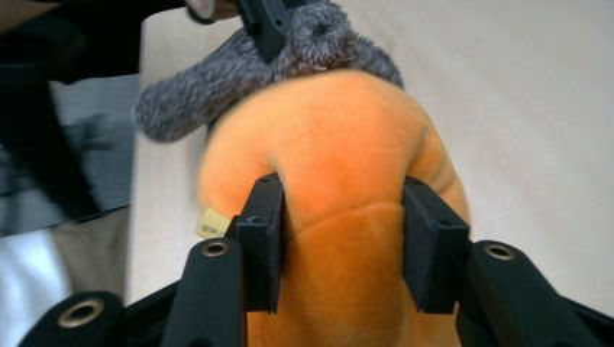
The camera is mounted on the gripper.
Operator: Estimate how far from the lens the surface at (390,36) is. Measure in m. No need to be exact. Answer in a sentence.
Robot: The estimated depth of the surface at (390,36) from the camera is 0.35 meters.
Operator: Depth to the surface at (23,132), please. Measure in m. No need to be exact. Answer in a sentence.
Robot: The z-distance from the camera to the surface at (23,132) is 0.34 meters.
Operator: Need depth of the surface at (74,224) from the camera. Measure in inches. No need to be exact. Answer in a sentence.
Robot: The range from the camera to the surface at (74,224) is 12 inches.
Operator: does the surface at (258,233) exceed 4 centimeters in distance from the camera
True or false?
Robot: true
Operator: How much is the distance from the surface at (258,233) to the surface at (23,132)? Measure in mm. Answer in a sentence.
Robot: The segment joining the surface at (258,233) and the surface at (23,132) has a length of 408 millimeters.
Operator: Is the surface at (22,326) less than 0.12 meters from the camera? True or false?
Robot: false
